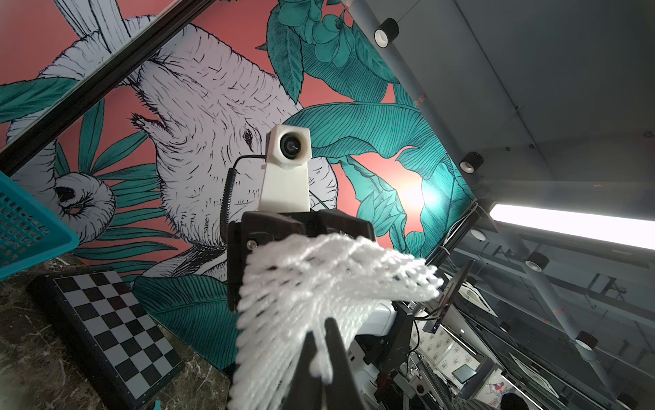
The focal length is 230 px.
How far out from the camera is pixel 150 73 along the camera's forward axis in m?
0.60

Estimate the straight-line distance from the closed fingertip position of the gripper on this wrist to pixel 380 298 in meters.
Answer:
0.03

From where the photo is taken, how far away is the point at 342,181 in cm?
71.8

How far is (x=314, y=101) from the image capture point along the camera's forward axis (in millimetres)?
682

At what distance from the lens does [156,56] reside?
59.9 centimetres

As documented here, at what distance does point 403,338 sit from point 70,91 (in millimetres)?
864

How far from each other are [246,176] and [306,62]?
1.168 ft

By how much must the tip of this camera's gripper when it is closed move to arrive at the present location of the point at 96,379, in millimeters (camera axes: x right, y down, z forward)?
(-370, 226, 281)

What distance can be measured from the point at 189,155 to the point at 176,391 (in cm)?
50.9

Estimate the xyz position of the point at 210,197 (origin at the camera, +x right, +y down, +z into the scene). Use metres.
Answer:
(-0.310, -0.005, 0.642)

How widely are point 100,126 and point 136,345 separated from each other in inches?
19.65

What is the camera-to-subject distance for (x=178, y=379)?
502 mm

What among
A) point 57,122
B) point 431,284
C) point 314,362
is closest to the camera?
point 314,362

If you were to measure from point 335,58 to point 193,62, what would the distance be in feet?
1.29

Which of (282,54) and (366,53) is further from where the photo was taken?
(366,53)

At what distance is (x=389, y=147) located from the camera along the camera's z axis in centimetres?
74.1

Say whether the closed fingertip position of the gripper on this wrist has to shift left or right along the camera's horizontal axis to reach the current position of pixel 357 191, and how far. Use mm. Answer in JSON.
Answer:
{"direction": "right", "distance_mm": 113}

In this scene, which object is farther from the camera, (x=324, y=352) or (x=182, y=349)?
(x=182, y=349)

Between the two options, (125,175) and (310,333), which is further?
(125,175)

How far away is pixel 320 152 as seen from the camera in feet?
2.28

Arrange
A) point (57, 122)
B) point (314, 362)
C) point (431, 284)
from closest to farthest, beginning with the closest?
point (314, 362) < point (431, 284) < point (57, 122)

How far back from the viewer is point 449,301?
24.32 inches

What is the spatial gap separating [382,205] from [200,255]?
1.855 ft

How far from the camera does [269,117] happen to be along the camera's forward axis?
0.66 metres

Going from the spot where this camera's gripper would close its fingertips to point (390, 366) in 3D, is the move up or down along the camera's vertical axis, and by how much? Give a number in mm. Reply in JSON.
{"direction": "down", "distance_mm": 211}

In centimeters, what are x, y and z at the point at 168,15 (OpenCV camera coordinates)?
(-38.3, -42.8, 57.1)

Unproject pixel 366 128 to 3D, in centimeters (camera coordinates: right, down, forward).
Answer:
(14.1, -20.7, 71.9)
